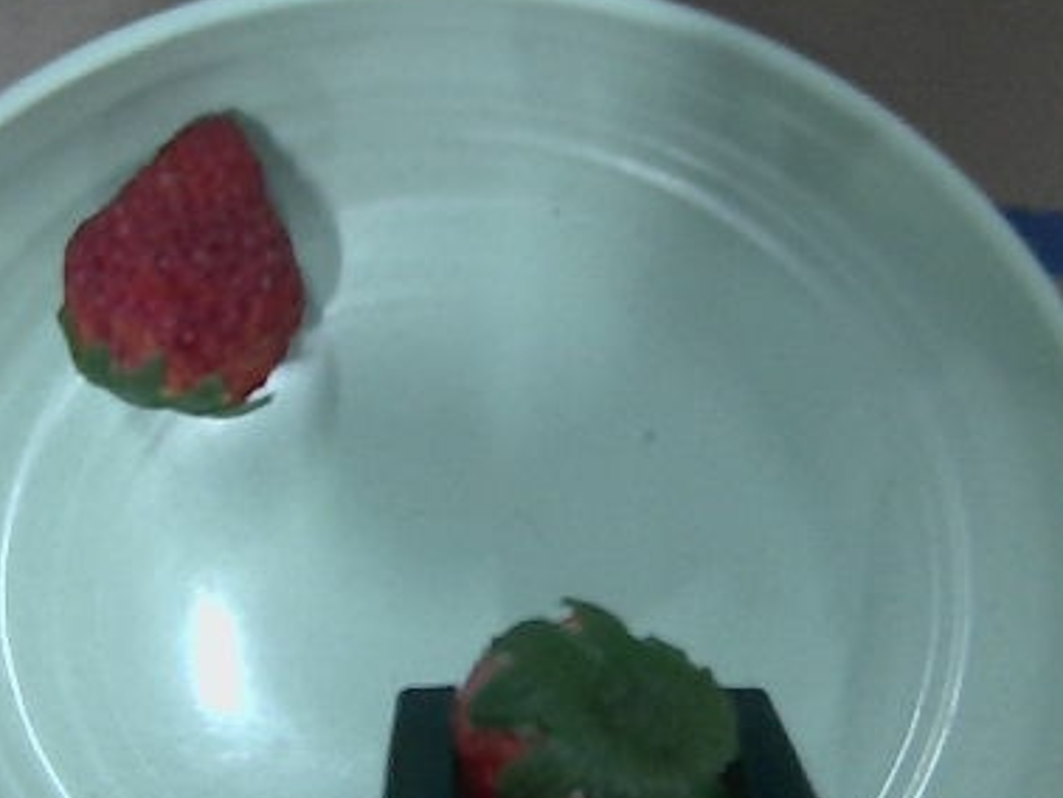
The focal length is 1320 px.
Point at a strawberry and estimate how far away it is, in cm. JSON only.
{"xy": [184, 302], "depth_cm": 16.3}
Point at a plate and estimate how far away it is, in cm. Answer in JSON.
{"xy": [673, 344], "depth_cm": 18.6}
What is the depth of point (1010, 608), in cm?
19.1
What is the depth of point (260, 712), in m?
0.203
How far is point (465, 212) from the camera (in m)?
0.179
